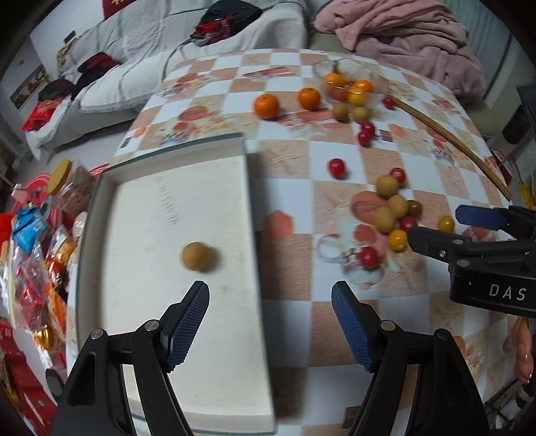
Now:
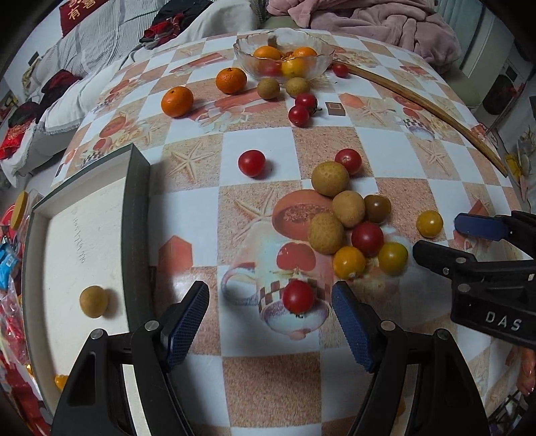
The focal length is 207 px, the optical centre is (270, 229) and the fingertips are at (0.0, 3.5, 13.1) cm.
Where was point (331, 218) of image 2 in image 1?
[390, 210]
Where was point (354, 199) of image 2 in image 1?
[402, 201]
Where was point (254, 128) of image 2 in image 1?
[332, 142]
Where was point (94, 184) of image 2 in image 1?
[185, 160]
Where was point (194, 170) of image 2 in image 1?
[289, 165]
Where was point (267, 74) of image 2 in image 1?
[335, 98]
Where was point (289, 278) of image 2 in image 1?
[361, 246]
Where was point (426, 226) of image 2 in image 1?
[443, 225]
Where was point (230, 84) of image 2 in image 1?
[310, 102]
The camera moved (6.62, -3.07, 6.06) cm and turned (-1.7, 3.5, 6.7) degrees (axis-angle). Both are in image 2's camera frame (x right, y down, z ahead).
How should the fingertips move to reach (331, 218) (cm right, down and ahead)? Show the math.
Match in image 1: (390, 210)
Lens distortion: too large to triangulate
Depth ≈ 12.7 cm
Right of the camera ≈ 3.9 cm
Down from the camera ≈ -0.7 cm
Offset = (right, down, depth) - fingertips = (3.9, -0.7, 12.7) - (0.0, 3.5, 13.1) = (3.9, -4.2, -0.4) cm
If I closed now, would that point be between the fingertips? no
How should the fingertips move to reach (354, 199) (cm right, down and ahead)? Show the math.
Match in image 1: (402, 201)
Lens distortion: too large to triangulate
Depth ≈ 12.8 cm
Right of the camera ≈ 5.6 cm
Down from the camera ≈ -1.9 cm
Offset = (right, down, depth) - fingertips = (5.6, -1.9, 12.8) - (0.0, 3.5, 13.1) = (5.6, -5.4, -0.3) cm
If I closed now, would that point be between the fingertips? no
